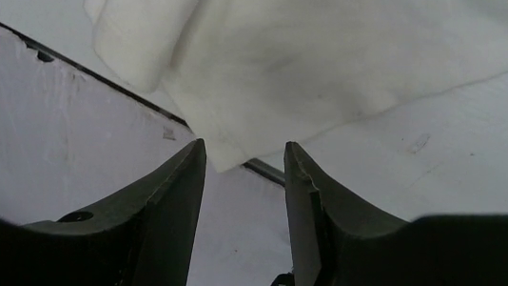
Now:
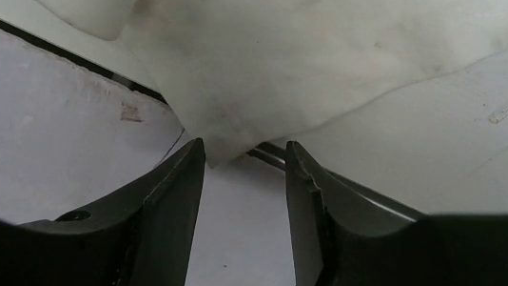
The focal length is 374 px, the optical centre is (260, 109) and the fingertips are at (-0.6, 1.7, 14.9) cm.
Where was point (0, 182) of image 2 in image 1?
[91, 175]
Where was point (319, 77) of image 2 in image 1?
[283, 116]
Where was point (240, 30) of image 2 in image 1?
[231, 85]
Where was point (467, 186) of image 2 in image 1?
[404, 200]
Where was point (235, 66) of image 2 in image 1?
[229, 107]
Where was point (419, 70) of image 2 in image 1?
[349, 113]
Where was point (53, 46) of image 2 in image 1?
[125, 90]
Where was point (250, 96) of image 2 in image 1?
[240, 127]
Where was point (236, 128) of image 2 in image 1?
[232, 147]
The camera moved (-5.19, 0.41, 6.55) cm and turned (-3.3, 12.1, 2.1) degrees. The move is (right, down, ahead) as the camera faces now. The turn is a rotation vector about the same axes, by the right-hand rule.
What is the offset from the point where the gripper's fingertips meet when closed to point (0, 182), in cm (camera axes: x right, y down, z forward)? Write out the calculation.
Match in image 1: (91, 175)
Lens distortion: small, but the shift is too small to rely on once the turn is undone
Depth by eye: about 18.9 cm
Right of the camera: about -13.3 cm
Down from the camera: about 3.7 cm
Offset = (right, down, depth) - fingertips = (-13.3, 3.7, 18.9) - (-0.6, 1.7, 14.9) = (-12.7, 2.0, 4.0) cm
Between the fingers? no
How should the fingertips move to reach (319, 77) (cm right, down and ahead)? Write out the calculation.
Match in image 1: (283, 116)
Lens distortion: small
Corrected for the turn = (283, 116) rotated by (3.3, -12.1, -2.1) degrees = (203, 95)
Shift in x = 203 - 319 = -116 px
Pixels from centre = 203 - 260 = -57 px
Depth = (focal length * move right - pixels from centre * move ahead) / shift = (374 * (-5.19) - (-57) * 6.55) / (-116) = (-1941.06 - (-373.35)) / (-116) = -1567.71 / (-116) = 13.5 cm
Right of the camera = (x - centre x) * depth / focal length = (319 - 260) * 13.5 / 374 = 2.1 cm
Down from the camera = (y - centre y) * depth / focal length = (77 - 109) * 13.5 / 374 = -1.2 cm
Offset = (right, down, depth) - fingertips = (2.1, -1.2, 13.5) - (-0.6, 1.7, 14.9) = (2.7, -2.9, -1.4) cm
Between the fingers? no
